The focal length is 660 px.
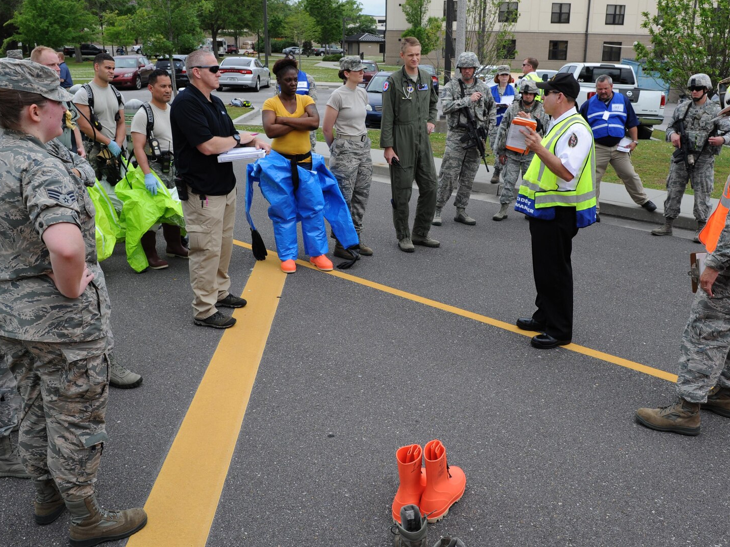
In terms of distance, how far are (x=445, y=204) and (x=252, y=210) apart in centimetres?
267

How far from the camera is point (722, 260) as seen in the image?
3451mm

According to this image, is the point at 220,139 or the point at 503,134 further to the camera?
the point at 503,134

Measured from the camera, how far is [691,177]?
8068mm

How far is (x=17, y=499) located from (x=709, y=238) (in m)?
3.83

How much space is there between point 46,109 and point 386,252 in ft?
16.4

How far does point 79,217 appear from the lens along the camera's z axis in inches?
105

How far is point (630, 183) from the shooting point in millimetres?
8843

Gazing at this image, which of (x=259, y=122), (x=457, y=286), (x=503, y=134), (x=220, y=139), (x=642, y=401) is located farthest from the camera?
(x=259, y=122)

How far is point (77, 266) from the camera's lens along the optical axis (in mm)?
2512

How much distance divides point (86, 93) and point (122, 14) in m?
54.6

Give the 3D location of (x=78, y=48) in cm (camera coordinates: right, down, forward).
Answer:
(-2172, -1707, 5099)

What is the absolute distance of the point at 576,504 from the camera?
314cm

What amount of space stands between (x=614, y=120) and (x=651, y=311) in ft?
12.6

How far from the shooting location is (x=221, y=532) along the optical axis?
3020 mm

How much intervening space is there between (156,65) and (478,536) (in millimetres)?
6010

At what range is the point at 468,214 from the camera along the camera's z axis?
30.1 ft

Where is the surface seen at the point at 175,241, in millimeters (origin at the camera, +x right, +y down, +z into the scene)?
(-1980, -343, 7050)

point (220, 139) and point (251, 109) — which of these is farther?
point (251, 109)

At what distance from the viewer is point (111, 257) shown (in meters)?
7.22

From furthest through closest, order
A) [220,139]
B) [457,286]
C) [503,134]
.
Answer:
[503,134] > [457,286] > [220,139]

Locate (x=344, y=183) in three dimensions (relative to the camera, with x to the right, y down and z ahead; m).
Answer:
(-0.21, -0.97, 7.10)

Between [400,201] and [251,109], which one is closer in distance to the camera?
[400,201]
